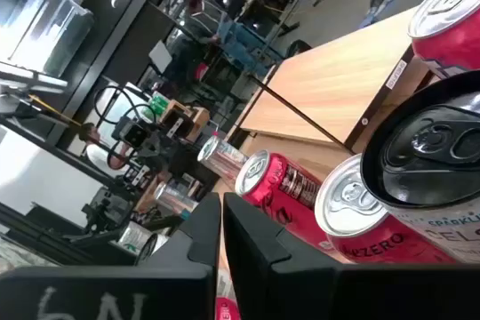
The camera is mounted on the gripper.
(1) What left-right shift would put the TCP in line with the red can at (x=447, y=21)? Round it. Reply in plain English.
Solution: Maybe 14 cm right.
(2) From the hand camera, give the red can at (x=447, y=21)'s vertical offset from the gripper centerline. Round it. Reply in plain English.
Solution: Jog 7 cm up.
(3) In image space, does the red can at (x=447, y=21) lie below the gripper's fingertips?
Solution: No.
